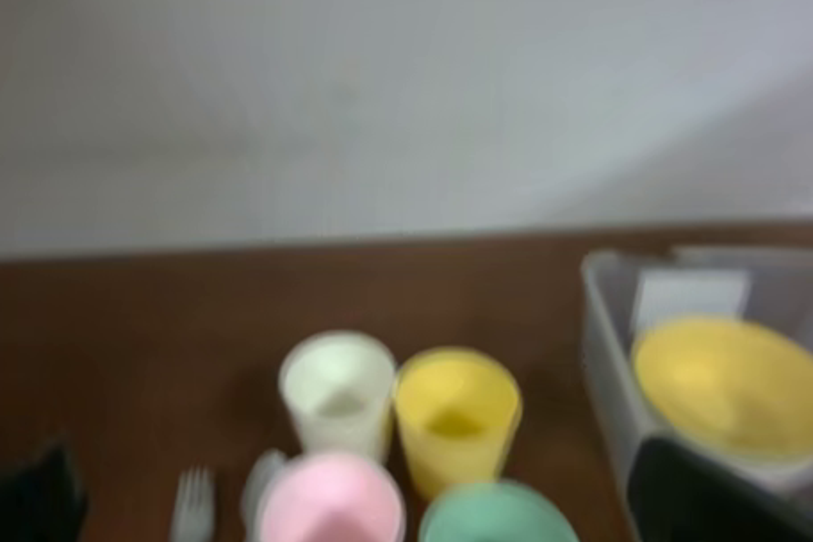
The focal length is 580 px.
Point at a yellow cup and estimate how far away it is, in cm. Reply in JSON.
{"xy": [457, 389], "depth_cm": 40.1}
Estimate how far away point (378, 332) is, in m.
0.540
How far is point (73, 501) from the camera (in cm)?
9.3
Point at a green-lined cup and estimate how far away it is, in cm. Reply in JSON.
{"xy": [496, 532], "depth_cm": 32.4}
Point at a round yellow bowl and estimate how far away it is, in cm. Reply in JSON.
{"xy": [742, 389], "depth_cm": 41.7}
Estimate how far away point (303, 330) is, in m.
0.550
